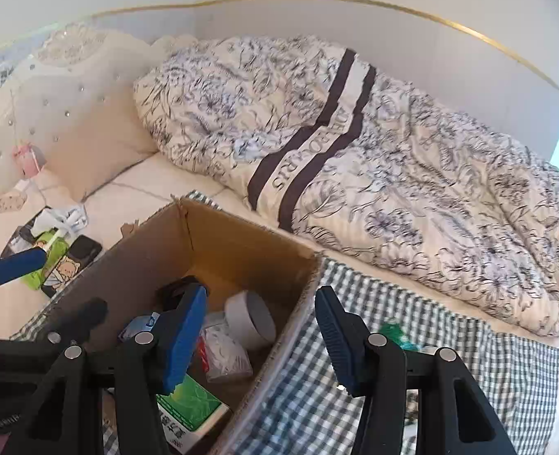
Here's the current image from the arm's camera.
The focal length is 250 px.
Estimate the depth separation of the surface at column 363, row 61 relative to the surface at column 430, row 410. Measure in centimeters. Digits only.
63.6
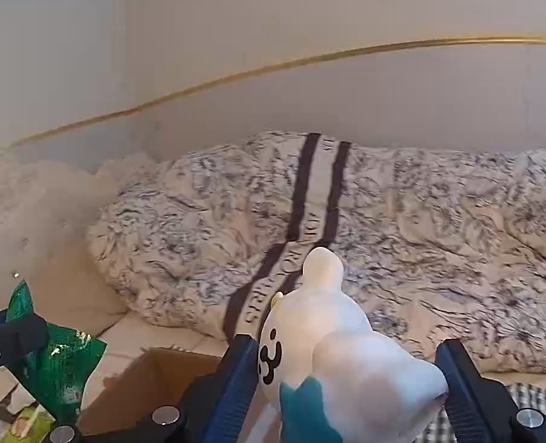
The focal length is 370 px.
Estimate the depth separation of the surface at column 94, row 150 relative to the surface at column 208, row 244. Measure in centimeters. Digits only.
56.5
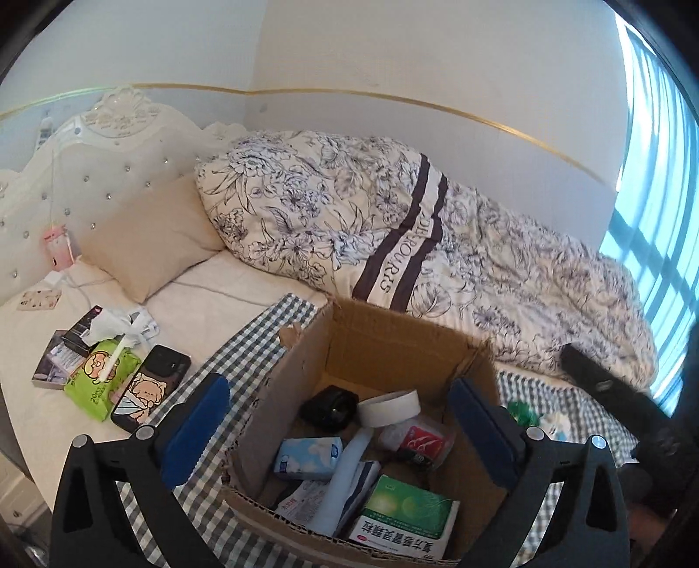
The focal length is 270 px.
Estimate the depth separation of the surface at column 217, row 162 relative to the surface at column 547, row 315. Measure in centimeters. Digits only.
13.3
